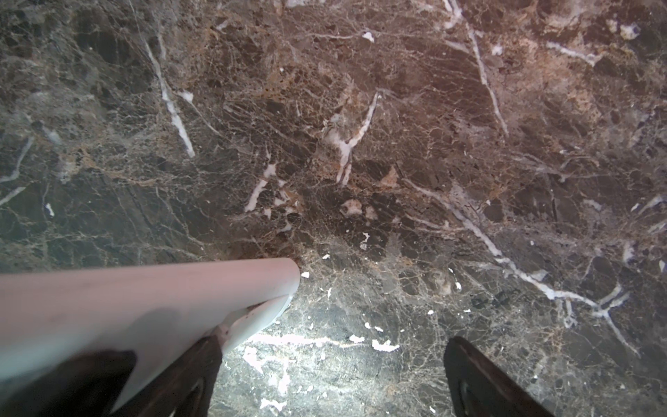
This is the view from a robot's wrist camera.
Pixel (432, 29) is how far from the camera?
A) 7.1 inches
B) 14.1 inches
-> A
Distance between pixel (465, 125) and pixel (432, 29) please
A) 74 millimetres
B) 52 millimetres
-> A
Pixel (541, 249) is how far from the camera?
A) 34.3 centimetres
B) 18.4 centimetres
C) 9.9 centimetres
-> B
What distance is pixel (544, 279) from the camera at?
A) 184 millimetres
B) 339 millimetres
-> A
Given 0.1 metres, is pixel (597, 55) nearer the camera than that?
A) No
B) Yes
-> A
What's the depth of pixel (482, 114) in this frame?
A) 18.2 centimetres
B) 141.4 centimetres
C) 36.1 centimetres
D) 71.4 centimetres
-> A
